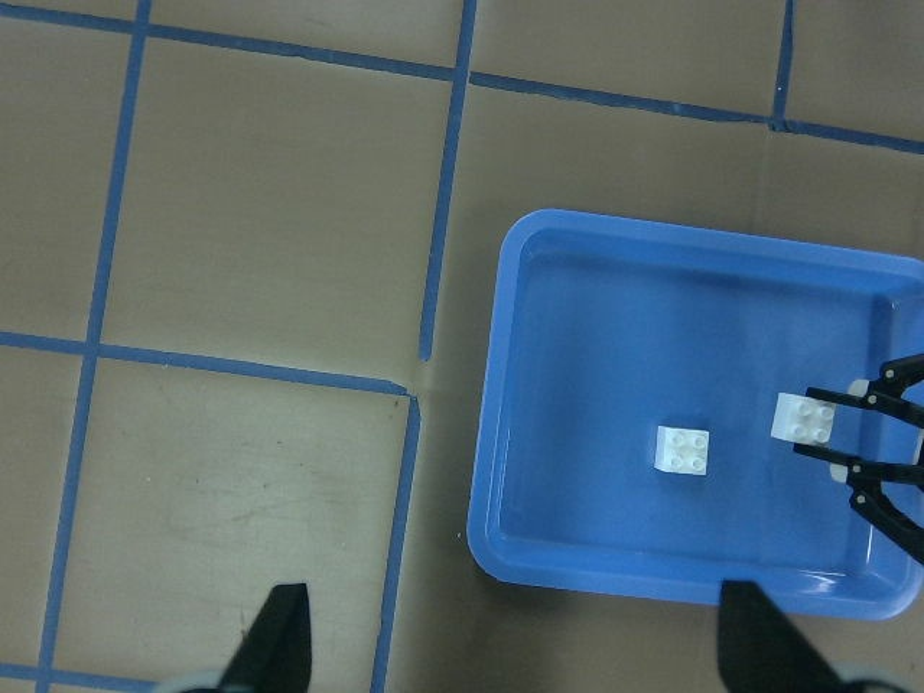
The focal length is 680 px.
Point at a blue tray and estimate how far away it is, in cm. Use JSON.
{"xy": [633, 328], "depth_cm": 49.6}
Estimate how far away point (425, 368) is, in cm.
48.6
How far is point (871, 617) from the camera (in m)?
0.442
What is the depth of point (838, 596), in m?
0.444
